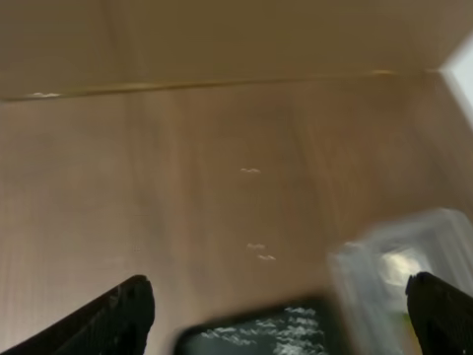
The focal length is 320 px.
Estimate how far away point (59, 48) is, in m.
0.406
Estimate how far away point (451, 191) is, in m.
0.531
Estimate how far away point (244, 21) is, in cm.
44.9
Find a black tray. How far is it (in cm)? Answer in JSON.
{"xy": [255, 334], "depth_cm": 37.9}
